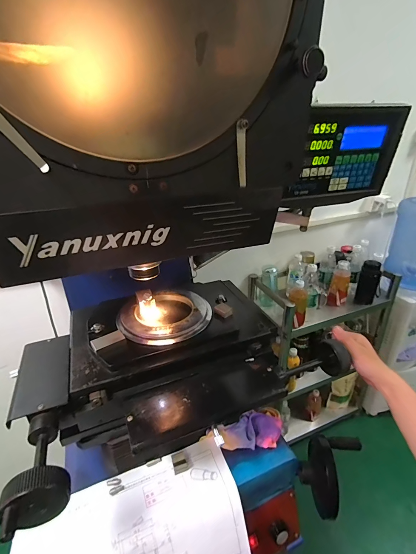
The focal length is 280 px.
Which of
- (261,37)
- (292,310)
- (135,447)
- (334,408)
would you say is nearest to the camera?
(261,37)

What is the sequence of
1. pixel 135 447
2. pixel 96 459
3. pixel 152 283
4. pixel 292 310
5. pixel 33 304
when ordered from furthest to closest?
pixel 33 304
pixel 292 310
pixel 152 283
pixel 96 459
pixel 135 447

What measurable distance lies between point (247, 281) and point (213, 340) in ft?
2.57

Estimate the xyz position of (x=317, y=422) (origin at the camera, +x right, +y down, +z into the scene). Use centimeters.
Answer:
(55.2, 73.1, 141.4)

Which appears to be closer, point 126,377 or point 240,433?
point 126,377

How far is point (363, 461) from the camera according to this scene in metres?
1.18

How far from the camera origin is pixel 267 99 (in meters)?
0.30

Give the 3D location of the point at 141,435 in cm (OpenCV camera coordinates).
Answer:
(-8.4, 19.8, 35.2)

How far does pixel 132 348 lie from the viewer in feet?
1.39

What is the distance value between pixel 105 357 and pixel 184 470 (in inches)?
8.39

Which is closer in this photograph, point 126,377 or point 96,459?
point 126,377

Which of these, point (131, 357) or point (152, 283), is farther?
point (152, 283)

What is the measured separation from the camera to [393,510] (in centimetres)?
107.7

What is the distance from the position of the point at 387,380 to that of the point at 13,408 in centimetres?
53.4

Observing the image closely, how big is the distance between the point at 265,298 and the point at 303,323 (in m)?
0.20

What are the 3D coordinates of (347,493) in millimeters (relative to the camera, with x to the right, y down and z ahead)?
(564, 875, 1138)

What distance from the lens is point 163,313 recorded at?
0.48 meters

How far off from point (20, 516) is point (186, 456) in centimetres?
24.0

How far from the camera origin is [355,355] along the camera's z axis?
1.556ft

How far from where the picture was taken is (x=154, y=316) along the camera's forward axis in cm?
47.0

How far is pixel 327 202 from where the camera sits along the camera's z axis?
62.6 centimetres

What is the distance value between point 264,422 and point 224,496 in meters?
0.12

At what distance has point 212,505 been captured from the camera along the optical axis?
40.5 centimetres
